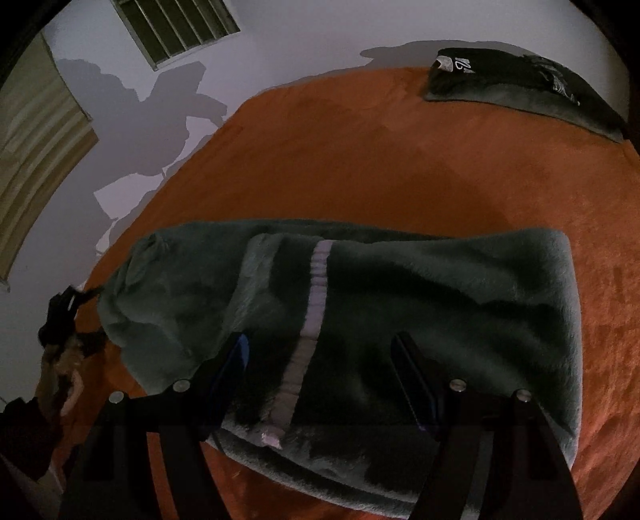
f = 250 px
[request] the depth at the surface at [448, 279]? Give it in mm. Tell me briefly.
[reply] The range from the camera to the surface at [448, 279] is 141 mm.
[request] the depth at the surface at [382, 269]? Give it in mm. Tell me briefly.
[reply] The range from the camera to the surface at [382, 269] is 153 mm.
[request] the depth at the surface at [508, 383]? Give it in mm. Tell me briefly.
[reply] The range from the camera to the surface at [508, 383] is 102 mm.
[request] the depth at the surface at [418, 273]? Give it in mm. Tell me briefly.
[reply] The range from the camera to the surface at [418, 273] is 147 mm.
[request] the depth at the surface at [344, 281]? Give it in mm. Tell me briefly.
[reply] The range from the camera to the surface at [344, 281] is 158 mm.
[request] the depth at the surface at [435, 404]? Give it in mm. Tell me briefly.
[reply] The range from the camera to the surface at [435, 404] is 67 mm.
